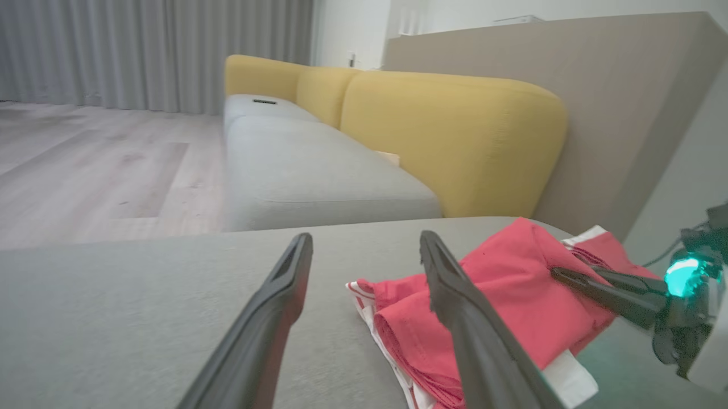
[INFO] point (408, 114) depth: 104 cm.
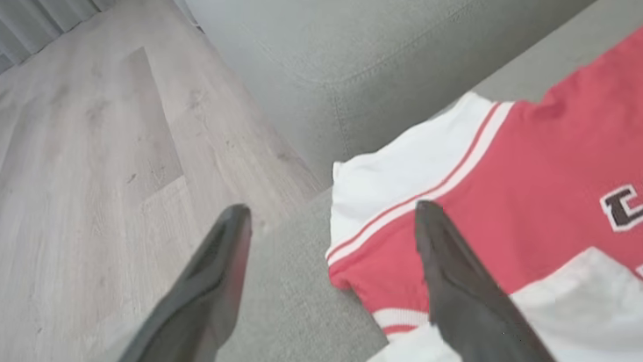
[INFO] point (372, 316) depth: 23 cm.
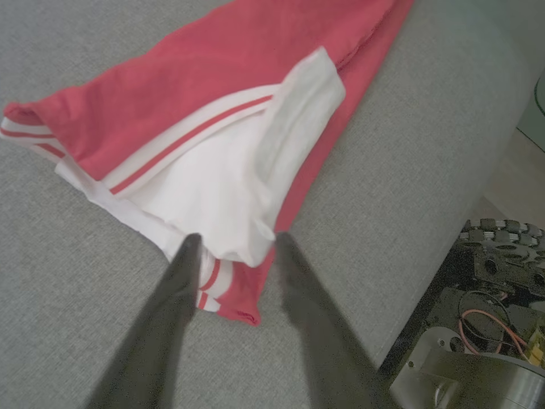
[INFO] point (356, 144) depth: 23 cm.
